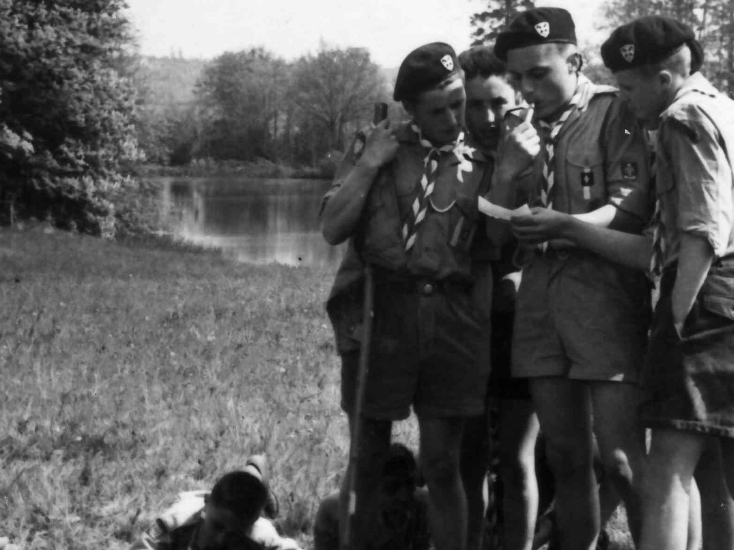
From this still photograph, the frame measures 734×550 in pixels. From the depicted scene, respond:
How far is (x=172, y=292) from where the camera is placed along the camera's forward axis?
15781 mm

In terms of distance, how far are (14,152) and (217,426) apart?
29027 millimetres

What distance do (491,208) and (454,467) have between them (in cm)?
95

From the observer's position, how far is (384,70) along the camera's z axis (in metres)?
68.1

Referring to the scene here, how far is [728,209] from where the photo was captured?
12.4ft

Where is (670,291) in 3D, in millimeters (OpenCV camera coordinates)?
(949, 52, 3904)

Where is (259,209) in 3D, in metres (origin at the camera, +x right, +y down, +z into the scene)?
(-4.30, -2.63, 51.29)

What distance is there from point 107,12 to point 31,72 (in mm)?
3881

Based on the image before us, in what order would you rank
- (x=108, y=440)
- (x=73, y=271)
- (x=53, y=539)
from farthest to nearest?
(x=73, y=271) → (x=108, y=440) → (x=53, y=539)

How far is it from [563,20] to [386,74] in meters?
58.9

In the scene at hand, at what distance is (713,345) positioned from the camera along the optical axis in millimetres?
3853

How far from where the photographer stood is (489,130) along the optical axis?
4682 millimetres

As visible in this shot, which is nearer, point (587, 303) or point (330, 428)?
point (587, 303)

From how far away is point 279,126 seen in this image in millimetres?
76743

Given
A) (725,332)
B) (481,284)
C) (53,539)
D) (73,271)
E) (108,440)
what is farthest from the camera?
(73,271)

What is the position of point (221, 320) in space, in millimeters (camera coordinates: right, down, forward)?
(-1394, 440, 12443)

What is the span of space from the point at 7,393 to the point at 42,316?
4078mm

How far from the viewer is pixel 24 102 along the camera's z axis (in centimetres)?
3501

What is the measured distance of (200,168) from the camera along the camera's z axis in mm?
76649

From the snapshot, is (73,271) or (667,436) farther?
(73,271)

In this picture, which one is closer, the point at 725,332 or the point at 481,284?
the point at 725,332

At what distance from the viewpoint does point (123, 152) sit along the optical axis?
3657 cm

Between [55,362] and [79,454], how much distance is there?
103 inches
